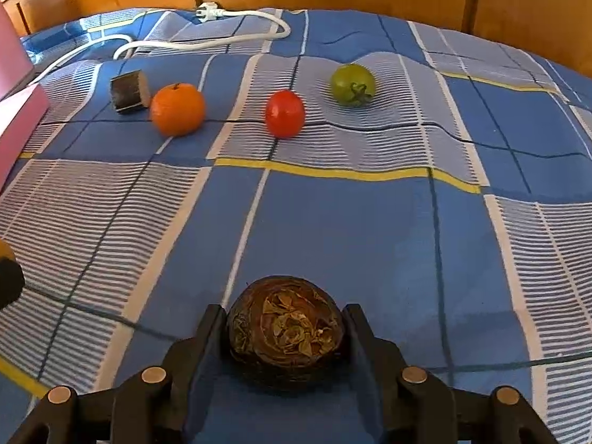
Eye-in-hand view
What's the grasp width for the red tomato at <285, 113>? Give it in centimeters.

2.4

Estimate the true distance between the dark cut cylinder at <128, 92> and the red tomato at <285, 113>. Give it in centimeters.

13.2

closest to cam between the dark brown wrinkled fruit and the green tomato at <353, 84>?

dark brown wrinkled fruit

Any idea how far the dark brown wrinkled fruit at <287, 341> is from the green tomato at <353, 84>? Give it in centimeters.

17.6

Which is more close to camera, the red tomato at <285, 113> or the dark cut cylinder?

red tomato

